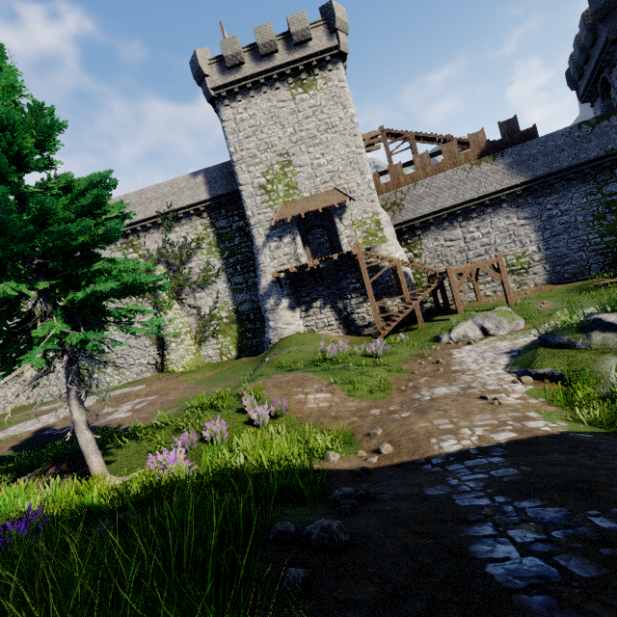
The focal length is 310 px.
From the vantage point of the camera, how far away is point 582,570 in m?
1.96

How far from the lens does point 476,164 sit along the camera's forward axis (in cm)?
2238

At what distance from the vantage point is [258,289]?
2406cm

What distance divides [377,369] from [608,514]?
1006 centimetres

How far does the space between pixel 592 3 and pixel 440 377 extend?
970 inches

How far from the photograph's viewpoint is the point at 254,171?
76.5ft

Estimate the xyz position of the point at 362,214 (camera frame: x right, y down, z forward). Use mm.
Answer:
(4028, -6951, 22812)

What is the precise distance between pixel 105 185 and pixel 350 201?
56.8ft

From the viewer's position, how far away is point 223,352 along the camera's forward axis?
2723cm

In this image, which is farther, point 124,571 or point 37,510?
point 37,510

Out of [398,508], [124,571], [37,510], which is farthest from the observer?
[37,510]

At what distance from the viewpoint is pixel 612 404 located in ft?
21.1

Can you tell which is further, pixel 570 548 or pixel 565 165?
pixel 565 165

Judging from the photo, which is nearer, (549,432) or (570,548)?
(570,548)

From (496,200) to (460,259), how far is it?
484 cm

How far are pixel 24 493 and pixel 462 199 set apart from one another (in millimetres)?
26740

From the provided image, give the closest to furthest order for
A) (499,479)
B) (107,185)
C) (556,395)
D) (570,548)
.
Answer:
(570,548)
(499,479)
(556,395)
(107,185)

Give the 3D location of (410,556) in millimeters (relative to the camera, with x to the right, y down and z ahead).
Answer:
(764, 1864, 2316)

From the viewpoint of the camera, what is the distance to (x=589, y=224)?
2103 centimetres

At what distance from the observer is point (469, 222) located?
2338 centimetres

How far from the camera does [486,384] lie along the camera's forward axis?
902 centimetres

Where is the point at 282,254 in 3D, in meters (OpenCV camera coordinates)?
(-1.94, -4.06, 23.42)

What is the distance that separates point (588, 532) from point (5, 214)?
940cm
